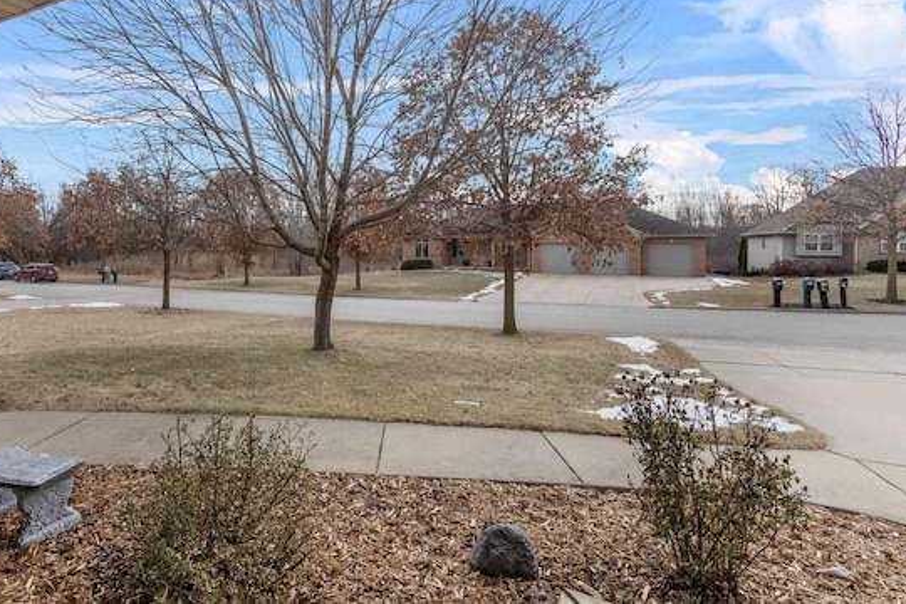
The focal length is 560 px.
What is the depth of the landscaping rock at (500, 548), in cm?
244.7
